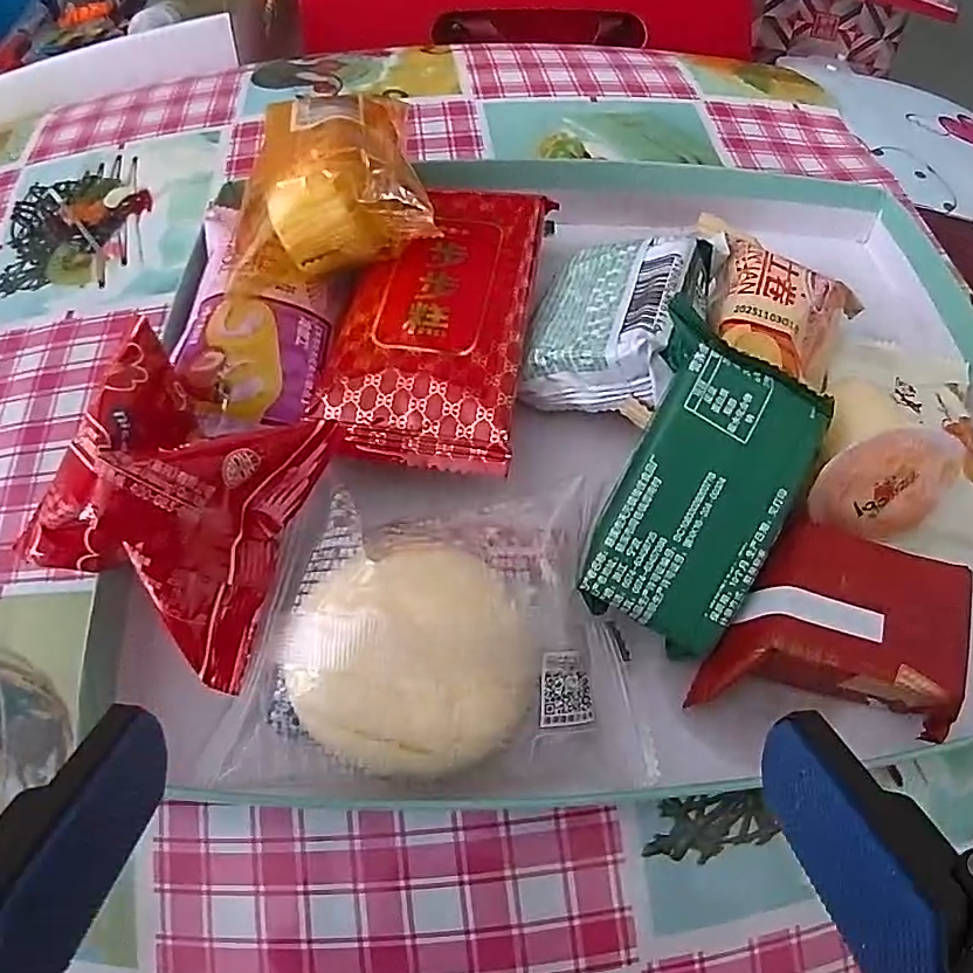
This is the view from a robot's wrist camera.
<question>Does nudging the red patterned pack at (439, 330) toward the right edge of the picture mean closing in on the red foil pack at (187, 518) sideways?</question>
<answer>No.</answer>
<question>Which sideways nudge to the red patterned pack at (439, 330) is the risky one with the green pack at (703, 495) nearby, left or right from the camera's view?</question>
<answer>Right.</answer>
<question>The arm must reach the red foil pack at (187, 518), starting from the green pack at (703, 495); which direction across the image is that, left or right?</question>
<answer>Left.</answer>
<question>Which side should I shove the orange pack at (328, 190) from, right or left, so it slides out of the frame across the more distant side edge?</question>
<answer>Left.</answer>
<question>Sorting the orange pack at (328, 190) and the green pack at (703, 495) by pixel row counted from the top, largest first, which ends up first in the list: the green pack at (703, 495) or the orange pack at (328, 190)?</question>
<answer>The green pack.</answer>
